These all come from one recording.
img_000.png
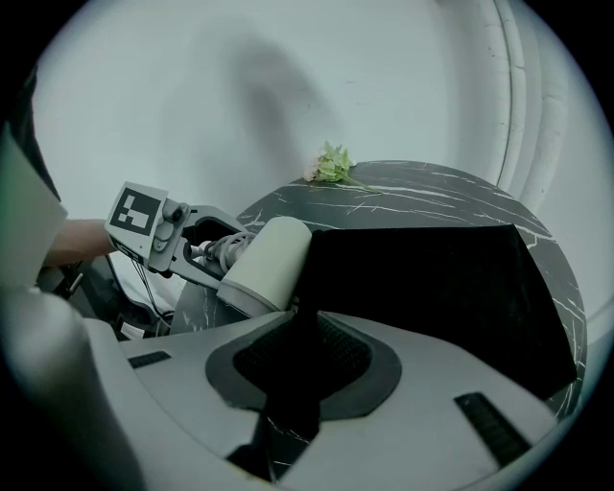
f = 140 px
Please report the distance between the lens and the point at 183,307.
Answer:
Estimated at 19.8 cm.
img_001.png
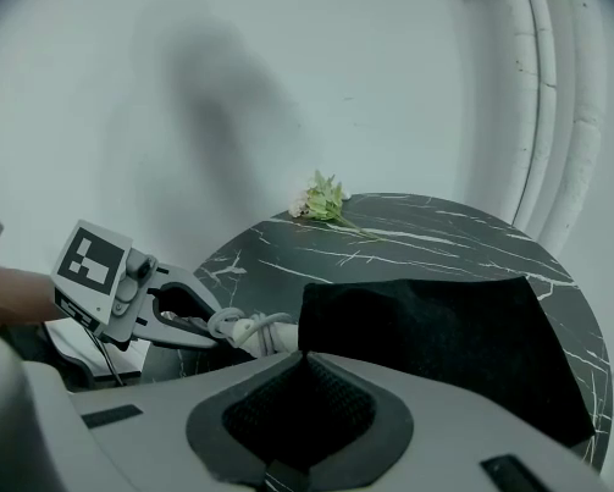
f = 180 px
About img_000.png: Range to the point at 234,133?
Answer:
I'd estimate 36.7 cm.
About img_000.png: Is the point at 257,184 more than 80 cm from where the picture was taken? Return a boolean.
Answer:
false
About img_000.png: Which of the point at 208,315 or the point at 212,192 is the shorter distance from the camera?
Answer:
It looks like the point at 208,315 is nearer.
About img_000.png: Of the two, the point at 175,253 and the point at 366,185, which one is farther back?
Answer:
The point at 366,185 is deeper.
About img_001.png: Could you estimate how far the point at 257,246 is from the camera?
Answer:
Close to 41.8 cm.
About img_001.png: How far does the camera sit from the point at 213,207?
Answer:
49.4 cm, roughly.
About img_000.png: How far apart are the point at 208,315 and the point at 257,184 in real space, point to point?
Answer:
approx 44.1 cm
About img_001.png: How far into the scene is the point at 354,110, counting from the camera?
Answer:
The camera is 47.4 cm from the point at 354,110.
